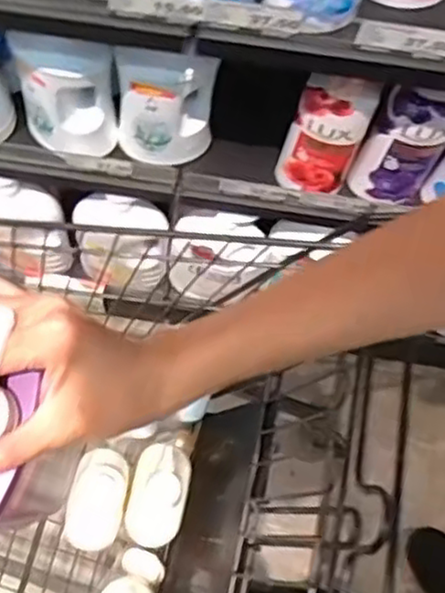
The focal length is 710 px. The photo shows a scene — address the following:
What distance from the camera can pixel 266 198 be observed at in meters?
0.97

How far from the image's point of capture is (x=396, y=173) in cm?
92.4

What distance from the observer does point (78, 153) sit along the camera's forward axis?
0.94m

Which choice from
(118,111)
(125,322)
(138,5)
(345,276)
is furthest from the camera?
(125,322)

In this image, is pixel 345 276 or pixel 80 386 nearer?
pixel 80 386

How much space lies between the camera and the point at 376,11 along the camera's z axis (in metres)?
0.71

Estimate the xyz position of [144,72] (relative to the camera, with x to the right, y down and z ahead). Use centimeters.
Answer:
(-9.0, -26.0, 79.8)

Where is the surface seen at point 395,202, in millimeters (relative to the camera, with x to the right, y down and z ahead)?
(234, -130, 978)

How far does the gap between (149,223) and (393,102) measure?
42.4 cm

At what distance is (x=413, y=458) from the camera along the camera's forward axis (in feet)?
4.48

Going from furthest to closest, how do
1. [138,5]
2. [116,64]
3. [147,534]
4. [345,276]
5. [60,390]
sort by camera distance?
[116,64] → [147,534] → [138,5] → [345,276] → [60,390]

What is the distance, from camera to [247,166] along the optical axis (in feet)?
3.33

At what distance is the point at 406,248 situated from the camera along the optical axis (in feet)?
1.25

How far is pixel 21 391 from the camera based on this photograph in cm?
36.3

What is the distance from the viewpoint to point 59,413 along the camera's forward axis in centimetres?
34.7

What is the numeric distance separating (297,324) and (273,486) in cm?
100.0

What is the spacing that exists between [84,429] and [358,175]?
2.253 feet

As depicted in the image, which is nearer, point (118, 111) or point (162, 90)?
point (162, 90)

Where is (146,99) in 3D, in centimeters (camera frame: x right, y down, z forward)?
(-9.1, -23.8, 83.0)

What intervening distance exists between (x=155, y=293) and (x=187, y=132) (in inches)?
14.67

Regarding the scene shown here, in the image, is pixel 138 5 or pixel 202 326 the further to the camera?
pixel 138 5

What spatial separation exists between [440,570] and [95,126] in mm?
943

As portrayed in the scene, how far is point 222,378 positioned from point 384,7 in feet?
1.59
